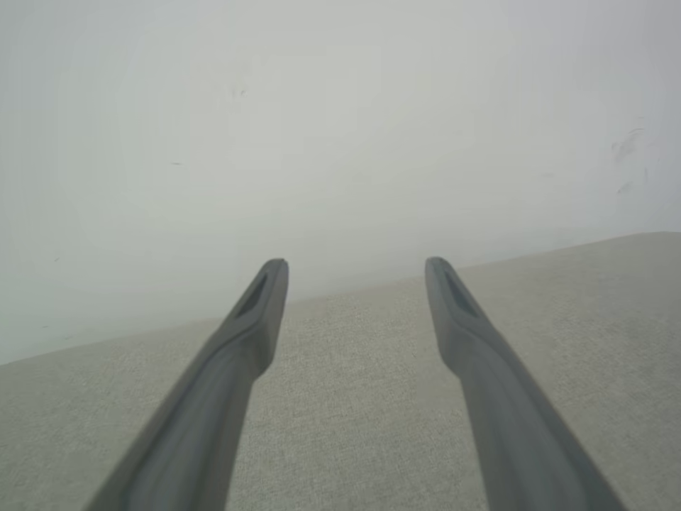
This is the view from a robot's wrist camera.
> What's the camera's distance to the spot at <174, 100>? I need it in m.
0.489 m or so.
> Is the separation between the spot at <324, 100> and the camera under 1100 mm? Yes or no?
yes
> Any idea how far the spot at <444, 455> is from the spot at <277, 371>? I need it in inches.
About 6.2 in apart.
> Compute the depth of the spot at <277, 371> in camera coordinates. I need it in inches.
The spot at <277, 371> sits about 12.6 in away.
